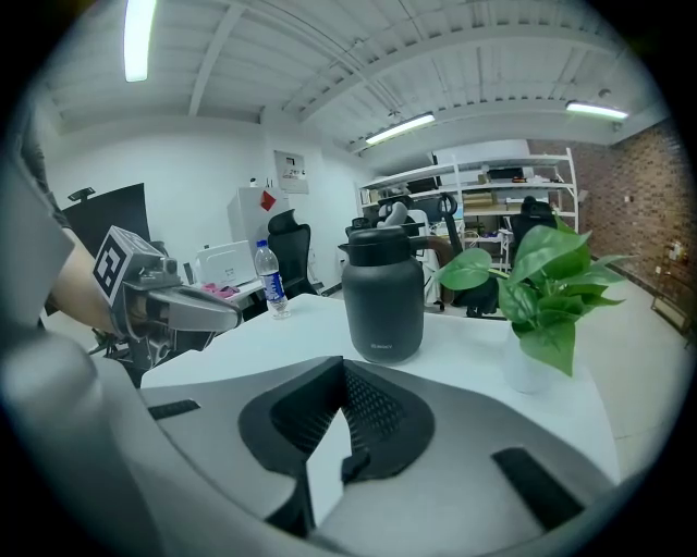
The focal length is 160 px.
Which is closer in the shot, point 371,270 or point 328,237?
point 371,270

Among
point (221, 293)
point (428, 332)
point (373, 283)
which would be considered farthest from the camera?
point (221, 293)

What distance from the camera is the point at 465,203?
2261 mm

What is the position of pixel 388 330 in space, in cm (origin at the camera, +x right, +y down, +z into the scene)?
(6.1, 8.5, 22.8)

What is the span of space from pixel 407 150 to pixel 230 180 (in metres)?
3.74

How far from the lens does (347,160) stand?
330.8 cm

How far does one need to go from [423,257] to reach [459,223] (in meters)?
1.43

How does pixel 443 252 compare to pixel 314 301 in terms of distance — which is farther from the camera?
pixel 314 301

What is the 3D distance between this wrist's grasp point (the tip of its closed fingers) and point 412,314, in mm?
159

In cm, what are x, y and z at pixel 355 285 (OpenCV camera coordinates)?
(1.3, 2.0, 23.8)

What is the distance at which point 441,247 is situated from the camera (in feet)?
0.73

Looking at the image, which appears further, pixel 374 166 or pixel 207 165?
pixel 374 166

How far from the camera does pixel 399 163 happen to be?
3.78 meters

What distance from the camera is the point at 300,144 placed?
2.10 meters

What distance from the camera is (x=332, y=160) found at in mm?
2856

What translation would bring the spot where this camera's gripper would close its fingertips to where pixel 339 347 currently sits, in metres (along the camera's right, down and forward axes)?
(-0.008, 0.101, 0.211)

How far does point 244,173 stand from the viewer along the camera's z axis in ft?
5.46

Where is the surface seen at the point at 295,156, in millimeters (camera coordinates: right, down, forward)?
(-742, -1697, 2051)

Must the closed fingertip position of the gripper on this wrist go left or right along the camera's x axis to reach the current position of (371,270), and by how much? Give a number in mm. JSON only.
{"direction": "right", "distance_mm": 42}

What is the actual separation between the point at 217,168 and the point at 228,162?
0.15 metres

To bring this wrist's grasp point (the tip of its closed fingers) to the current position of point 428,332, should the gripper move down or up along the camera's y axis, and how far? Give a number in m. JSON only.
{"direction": "down", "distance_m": 0.072}

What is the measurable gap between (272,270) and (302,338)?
208 mm

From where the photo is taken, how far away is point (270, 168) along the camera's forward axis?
181.4 centimetres

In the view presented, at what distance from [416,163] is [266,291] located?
4823 millimetres

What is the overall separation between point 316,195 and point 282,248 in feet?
4.82

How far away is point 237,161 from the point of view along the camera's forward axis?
62.01 inches

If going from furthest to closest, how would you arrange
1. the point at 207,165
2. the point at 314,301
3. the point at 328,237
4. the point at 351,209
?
the point at 351,209 → the point at 328,237 → the point at 207,165 → the point at 314,301
